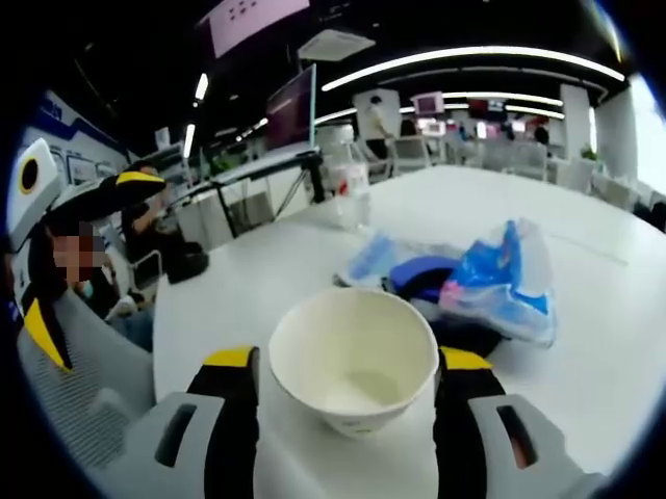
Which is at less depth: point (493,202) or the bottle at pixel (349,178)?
The bottle at pixel (349,178), I think.
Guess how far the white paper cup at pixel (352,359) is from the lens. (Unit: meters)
I'd say 0.123 meters.
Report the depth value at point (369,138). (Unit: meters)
I'd estimate 2.904 meters.
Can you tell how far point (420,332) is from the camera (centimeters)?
It's about 9.3 centimeters away.
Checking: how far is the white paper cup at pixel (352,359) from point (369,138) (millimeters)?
Just about 3305 millimeters.
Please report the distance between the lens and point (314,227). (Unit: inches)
About 17.2 inches from the camera.
